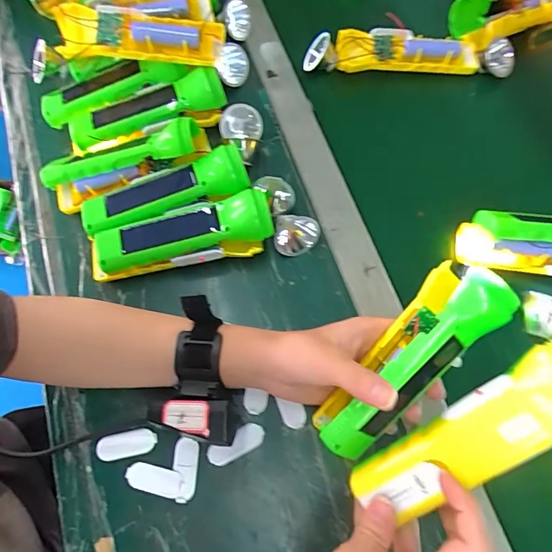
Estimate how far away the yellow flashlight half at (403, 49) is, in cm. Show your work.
Endpoints: (305, 54), (478, 56)
Physical size ≈ 20.2 cm
Apparent size = sqrt((478 - 305)^2 + (56 - 54)^2) = 173 px
Focal length ≈ 410 px
Depth = focal length * physical size / apparent size = 410 * 20.2 / 173 = 47.9 cm
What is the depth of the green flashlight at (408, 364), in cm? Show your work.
Endpoints: (320, 438), (499, 276)
Physical size ≈ 17.6 cm
Apparent size = sqrt((499 - 320)^2 + (438 - 276)^2) = 241 px
Depth = focal length * physical size / apparent size = 410 * 17.6 / 241 = 29.9 cm
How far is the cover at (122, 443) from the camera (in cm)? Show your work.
Endpoints: (95, 452), (157, 438)
Physical size ≈ 5.5 cm
Apparent size = sqrt((157 - 95)^2 + (452 - 438)^2) = 64 px
Depth = focal length * physical size / apparent size = 410 * 5.5 / 64 = 35.2 cm
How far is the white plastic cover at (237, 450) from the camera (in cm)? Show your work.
Endpoints: (209, 461), (263, 428)
Physical size ≈ 5.4 cm
Apparent size = sqrt((263 - 209)^2 + (461 - 428)^2) = 63 px
Depth = focal length * physical size / apparent size = 410 * 5.4 / 63 = 35.1 cm
